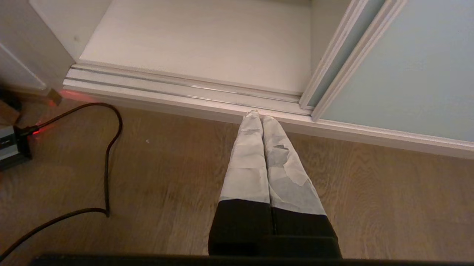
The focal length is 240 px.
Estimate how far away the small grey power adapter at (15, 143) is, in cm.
69.5
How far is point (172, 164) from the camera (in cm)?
73.0
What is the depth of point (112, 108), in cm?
79.0
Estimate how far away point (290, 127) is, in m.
0.782
